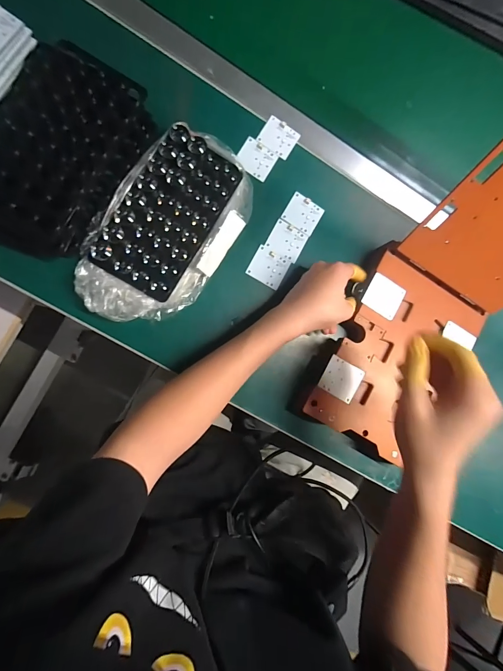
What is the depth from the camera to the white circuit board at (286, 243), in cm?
41.2
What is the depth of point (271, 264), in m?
0.403
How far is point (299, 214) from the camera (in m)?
0.416
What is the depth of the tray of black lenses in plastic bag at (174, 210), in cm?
36.6
